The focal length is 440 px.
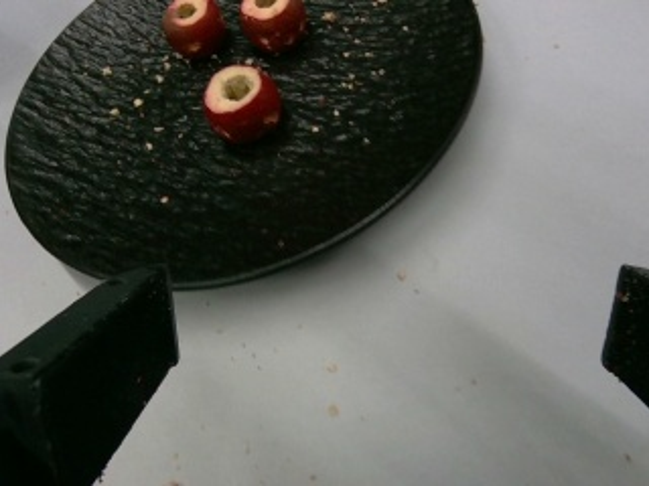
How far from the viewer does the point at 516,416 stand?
4.97 inches

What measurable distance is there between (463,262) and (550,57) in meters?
0.105

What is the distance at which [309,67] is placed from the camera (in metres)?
0.199

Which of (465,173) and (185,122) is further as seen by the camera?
(185,122)

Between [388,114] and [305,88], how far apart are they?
0.146ft

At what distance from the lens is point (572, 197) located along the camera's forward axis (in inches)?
6.02

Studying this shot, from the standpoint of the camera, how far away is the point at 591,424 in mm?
121

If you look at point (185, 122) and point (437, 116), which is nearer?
point (437, 116)

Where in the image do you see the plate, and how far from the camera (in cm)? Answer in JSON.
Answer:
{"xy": [171, 173], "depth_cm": 18.7}

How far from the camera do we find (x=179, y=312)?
6.62 inches

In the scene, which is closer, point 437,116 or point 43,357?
point 43,357

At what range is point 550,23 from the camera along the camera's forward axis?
0.193 meters

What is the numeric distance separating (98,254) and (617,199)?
0.610ft

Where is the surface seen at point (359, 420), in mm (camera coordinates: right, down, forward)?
(11, 55, 136)

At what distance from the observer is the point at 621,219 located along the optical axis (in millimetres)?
145

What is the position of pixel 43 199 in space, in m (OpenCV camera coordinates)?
(-0.113, -0.018, 0.182)

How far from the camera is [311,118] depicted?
0.605 feet

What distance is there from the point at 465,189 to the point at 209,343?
4.32 inches
